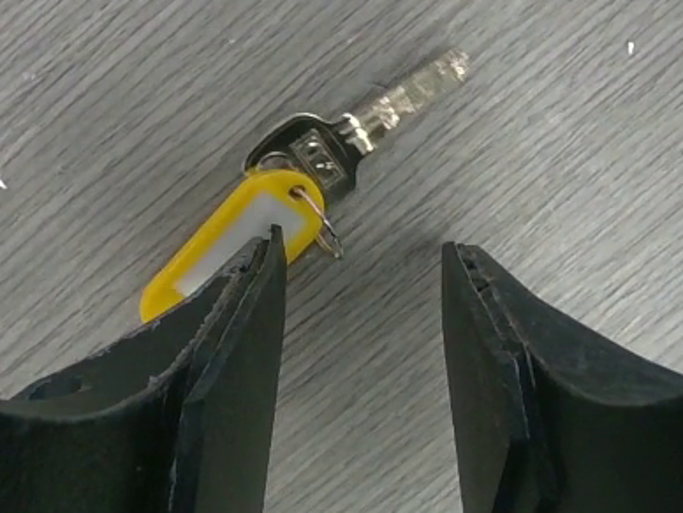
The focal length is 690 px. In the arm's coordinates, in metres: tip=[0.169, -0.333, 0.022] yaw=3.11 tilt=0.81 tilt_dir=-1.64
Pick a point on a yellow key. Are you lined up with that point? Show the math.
Yellow key: at (271, 198)
Spot straight below the gripper: (365, 254)
Offset right in the picture ~ -0.019 m
Offset up in the picture ~ 0.013 m
Picture right, in the arm's axes = (cos(yaw), sin(yaw)) = (cos(3.11), sin(3.11)) = (-1.000, 0.032)
Picture up, in the arm's axes = (-sin(yaw), cos(yaw)) = (-0.032, -1.000)
Move = offset right * picture right + offset up * picture up = -0.019 * (-1.000, 0.032) + 0.013 * (-0.032, -1.000) = (0.019, -0.014) m
Goal = tip + move = (0.169, -0.333) + (0.019, -0.014) = (0.188, -0.347) m
Length of the move = sqrt(0.019**2 + (-0.014)**2) = 0.024 m
Lined up (within 0.02 m)? 0.024 >= 0.02, so no
